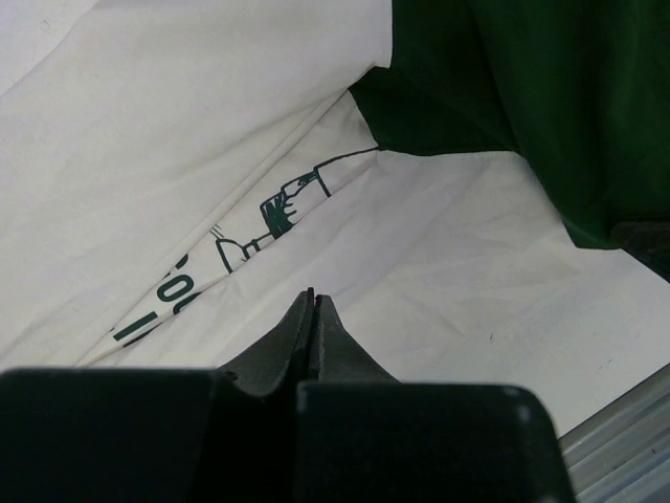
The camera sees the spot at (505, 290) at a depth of 25.1 cm.
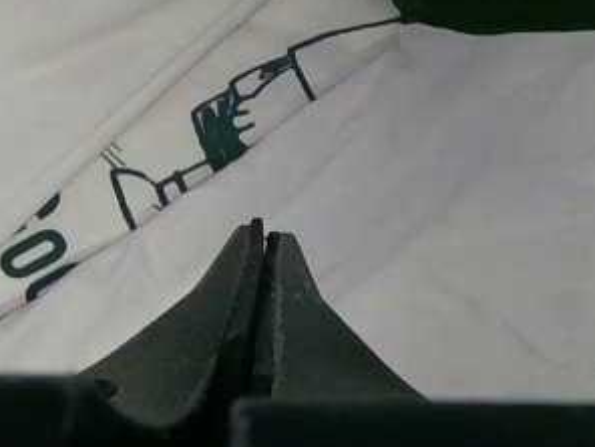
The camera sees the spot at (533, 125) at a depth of 24.7 cm.
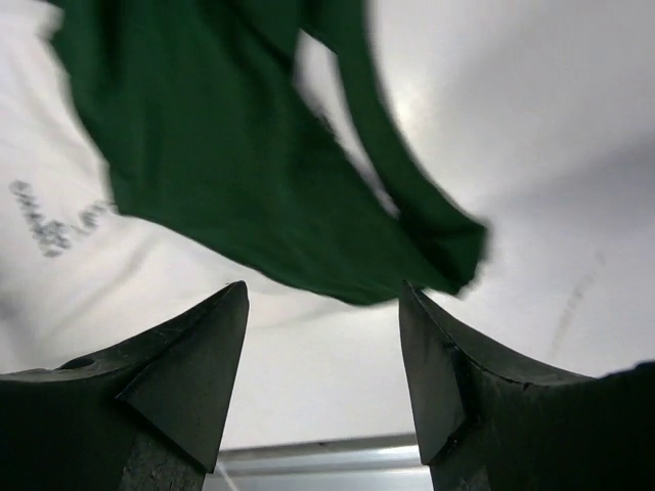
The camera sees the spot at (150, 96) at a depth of 25.8 cm.
